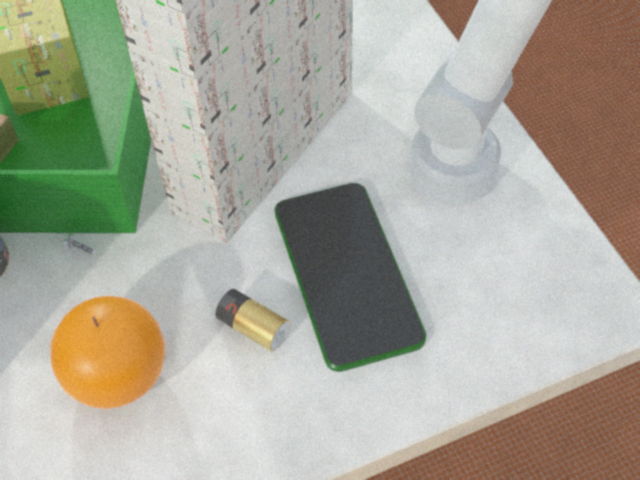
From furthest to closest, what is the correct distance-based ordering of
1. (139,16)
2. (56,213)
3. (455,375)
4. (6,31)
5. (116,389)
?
(6,31)
(56,213)
(455,375)
(116,389)
(139,16)

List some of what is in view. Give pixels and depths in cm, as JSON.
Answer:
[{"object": "battery", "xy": [252, 319], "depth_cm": 68.0}]

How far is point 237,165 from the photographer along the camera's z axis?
0.705 metres

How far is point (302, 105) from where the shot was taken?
75.9 centimetres

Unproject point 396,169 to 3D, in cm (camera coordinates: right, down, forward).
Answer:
(6.4, -5.9, 78.9)

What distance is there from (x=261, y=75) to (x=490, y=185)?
0.212m

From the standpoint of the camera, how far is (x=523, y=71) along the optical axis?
6.255 feet

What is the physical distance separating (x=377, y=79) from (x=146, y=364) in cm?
35.6

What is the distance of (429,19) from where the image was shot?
0.893 meters

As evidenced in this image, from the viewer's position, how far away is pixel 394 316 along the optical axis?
2.290 ft

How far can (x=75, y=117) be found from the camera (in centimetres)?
82.8

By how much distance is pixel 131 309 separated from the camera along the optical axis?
2.106ft

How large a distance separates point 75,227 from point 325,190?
7.94 inches

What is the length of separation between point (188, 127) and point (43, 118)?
23.6cm

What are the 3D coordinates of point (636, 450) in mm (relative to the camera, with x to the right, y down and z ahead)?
(481, 320, 1439)

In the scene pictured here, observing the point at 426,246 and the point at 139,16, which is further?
the point at 426,246

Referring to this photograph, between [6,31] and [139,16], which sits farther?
[6,31]

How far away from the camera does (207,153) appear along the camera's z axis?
0.662 m
